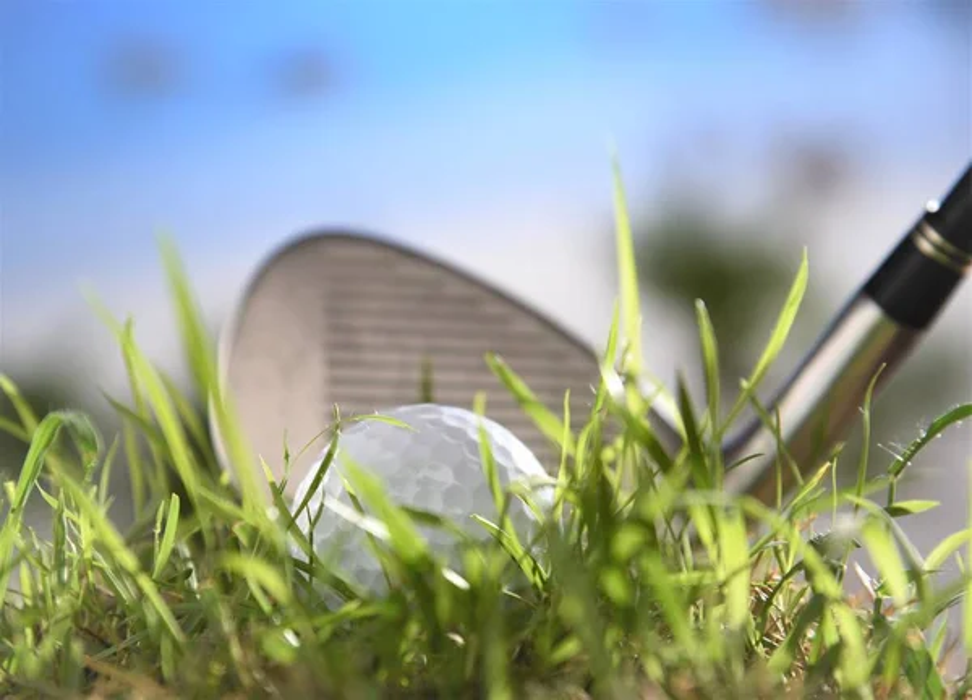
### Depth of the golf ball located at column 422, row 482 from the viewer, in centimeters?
27.8 centimetres.

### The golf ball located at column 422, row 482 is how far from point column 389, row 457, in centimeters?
0.8 centimetres.

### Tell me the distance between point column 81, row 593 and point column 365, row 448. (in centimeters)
5.2 centimetres.

